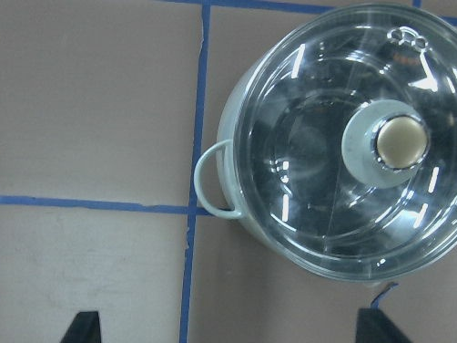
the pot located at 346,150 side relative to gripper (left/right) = Right.
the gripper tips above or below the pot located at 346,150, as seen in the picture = Below.
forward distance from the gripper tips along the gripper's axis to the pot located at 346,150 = 8.0 in.
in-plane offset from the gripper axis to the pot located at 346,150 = 4.1 in right and 2.1 in up.
